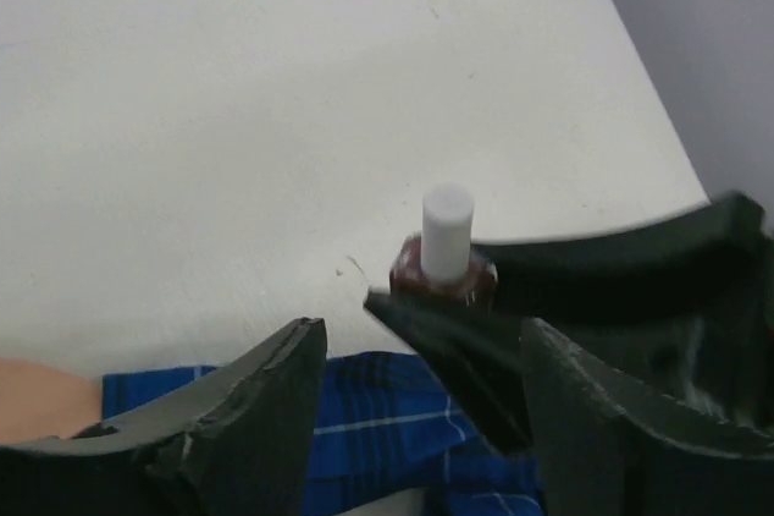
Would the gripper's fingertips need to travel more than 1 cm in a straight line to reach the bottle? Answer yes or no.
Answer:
yes
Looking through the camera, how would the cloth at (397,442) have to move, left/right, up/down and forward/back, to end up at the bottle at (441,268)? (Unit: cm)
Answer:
2.4 cm to the right; 11.2 cm up; 16.4 cm back
